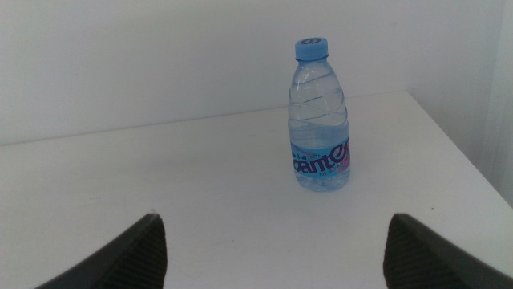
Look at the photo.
From the tips of the fingers, how far forward along the approach axis is the bottle at 317,111 (cm)?
=> 25.7
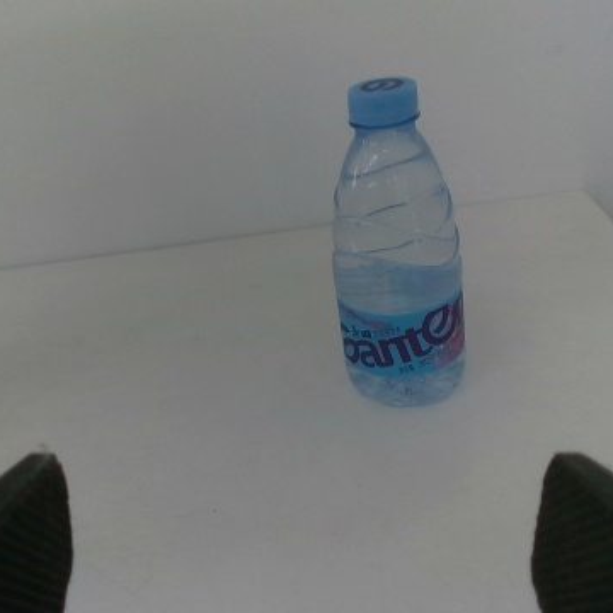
From the tips of the fingers, how far forward along the approach axis is the bottle at 395,232 (cm)?
=> 25.6
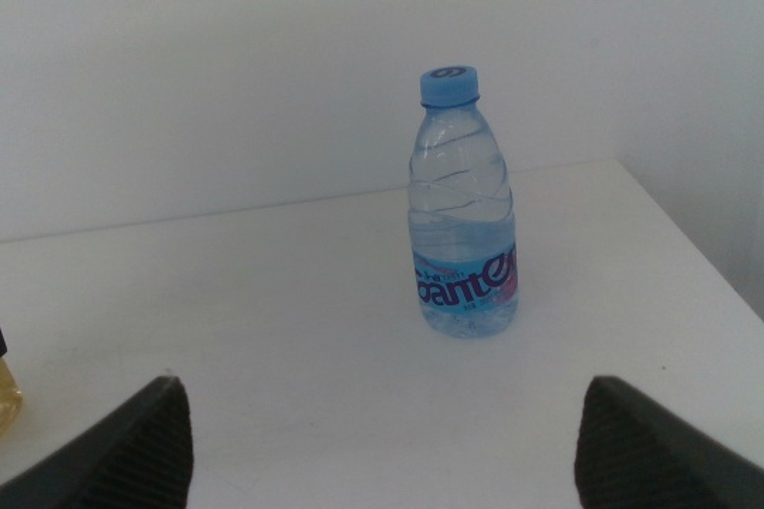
From the tips of the fingers, how far forward along the approach axis is the bottle at 459,190 (cm)?
=> 25.7
